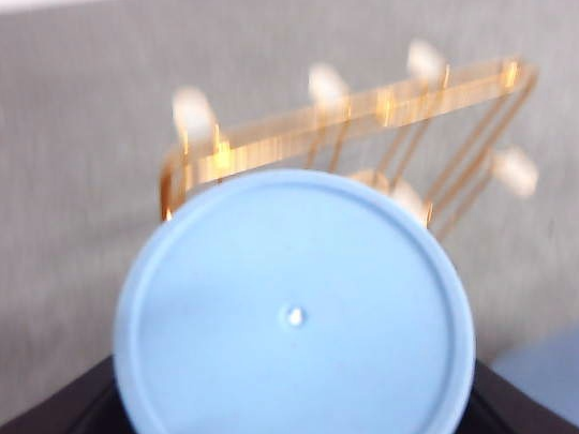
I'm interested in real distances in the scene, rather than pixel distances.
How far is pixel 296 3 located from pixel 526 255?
0.426m

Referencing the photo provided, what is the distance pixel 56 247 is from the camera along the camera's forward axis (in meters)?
0.375

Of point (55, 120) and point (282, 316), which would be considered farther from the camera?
point (55, 120)

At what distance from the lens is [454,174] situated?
1.653ft

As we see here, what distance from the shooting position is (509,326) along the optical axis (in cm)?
40.2

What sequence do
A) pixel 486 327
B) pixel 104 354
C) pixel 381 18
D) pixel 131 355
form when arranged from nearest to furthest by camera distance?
pixel 131 355 → pixel 104 354 → pixel 486 327 → pixel 381 18

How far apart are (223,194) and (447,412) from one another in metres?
0.052

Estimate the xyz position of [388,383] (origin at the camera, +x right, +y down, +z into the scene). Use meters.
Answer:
(0.016, 0.027, 0.078)

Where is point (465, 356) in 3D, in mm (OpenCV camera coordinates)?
(29, 23, 79)

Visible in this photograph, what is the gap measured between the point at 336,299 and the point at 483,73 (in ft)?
2.022

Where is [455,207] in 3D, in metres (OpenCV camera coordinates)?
(0.161, -0.009, 0.475)

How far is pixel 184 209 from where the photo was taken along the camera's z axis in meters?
0.087

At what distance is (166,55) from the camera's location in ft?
1.777

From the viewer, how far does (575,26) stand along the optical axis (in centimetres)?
74.7

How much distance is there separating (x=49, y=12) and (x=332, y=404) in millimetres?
598

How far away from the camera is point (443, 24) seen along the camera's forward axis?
682 mm

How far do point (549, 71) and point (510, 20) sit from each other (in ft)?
0.376

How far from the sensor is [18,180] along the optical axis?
1.334 feet

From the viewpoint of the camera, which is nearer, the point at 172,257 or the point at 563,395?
the point at 172,257

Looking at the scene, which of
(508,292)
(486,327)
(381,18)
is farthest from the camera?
(381,18)

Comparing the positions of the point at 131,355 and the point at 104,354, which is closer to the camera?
the point at 131,355

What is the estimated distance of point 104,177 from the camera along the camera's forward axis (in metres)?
0.425

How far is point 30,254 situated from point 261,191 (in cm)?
33.8
